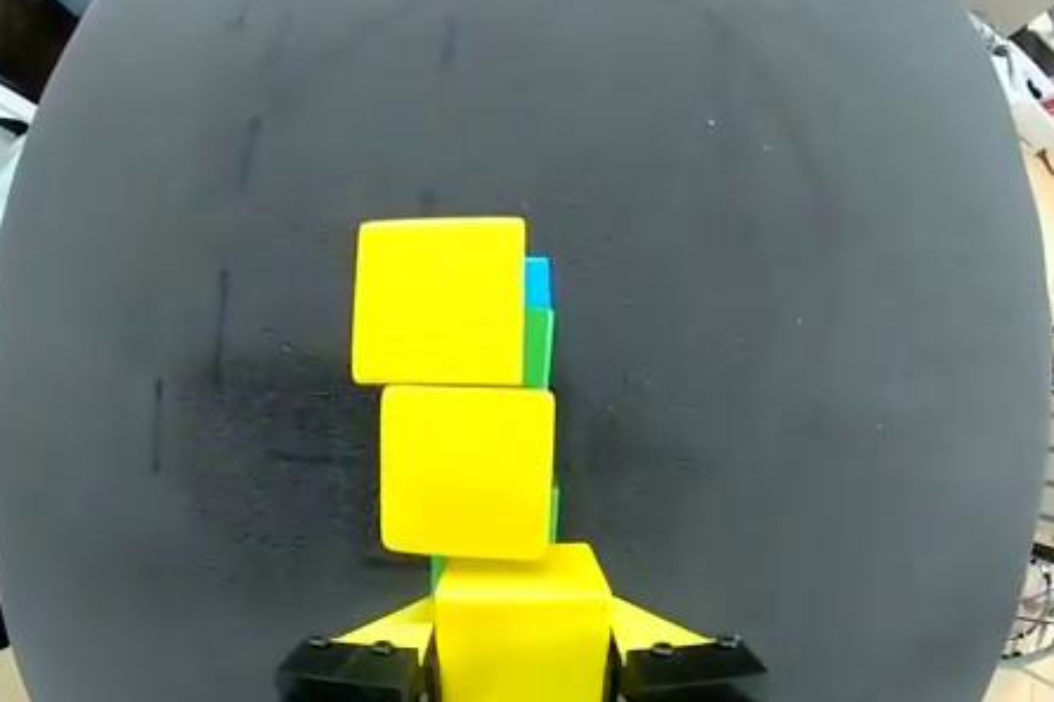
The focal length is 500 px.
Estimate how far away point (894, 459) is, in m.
0.18
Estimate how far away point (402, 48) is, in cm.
16.8
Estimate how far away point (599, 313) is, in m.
0.17
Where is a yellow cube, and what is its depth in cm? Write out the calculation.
Position in the image: (438, 301)
Opposite edges: (355, 301), (523, 301)
Span in pixels = 523 − 355 = 168 px
True span ≈ 3.0 cm
Distance = focal length × true span ÷ span in pixels = 500 × 3.0 ÷ 168 = 8.9 cm
